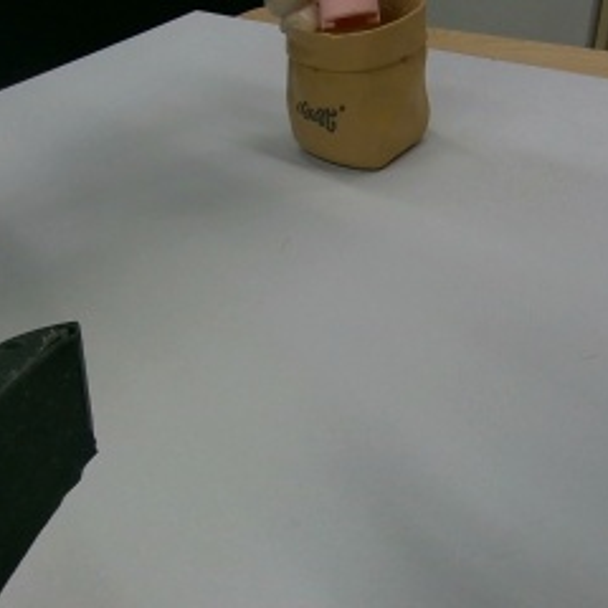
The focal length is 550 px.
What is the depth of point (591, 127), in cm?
31.4
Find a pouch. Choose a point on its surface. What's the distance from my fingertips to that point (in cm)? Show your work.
Where the fingertips would meet: at (351, 335), depth ≈ 11.2 cm
Pouch: at (355, 97), depth ≈ 28.9 cm
Ahead = object depth − fingertip depth = 28.9 − 11.2 = 17.7 cm
Right of the fingertips ≈ 1.6 cm
Down from the fingertips ≈ -11.5 cm
Total distance = √(ahead² + right² + down²) = √(17.7² + 1.6² + (-11.5)²) = 21.2 cm
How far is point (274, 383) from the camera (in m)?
0.212
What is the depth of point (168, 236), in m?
0.303
